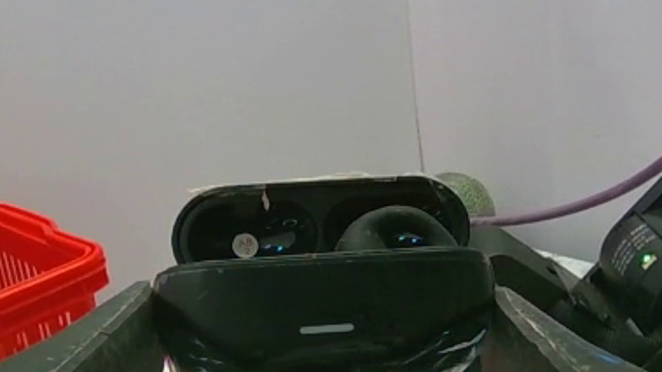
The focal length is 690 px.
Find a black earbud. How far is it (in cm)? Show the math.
Location: (392, 227)
Endpoints: (345, 230), (441, 225)
Size in the image = √((441 - 345)² + (230 - 225)²) = 96 px
Actual size ≈ 2.1 cm
Distance = focal length · actual size / size in the image = 690 · 2.1 / 96 = 15.1 cm
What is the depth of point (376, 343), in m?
0.126
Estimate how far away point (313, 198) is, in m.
0.156
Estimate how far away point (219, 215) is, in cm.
15.5
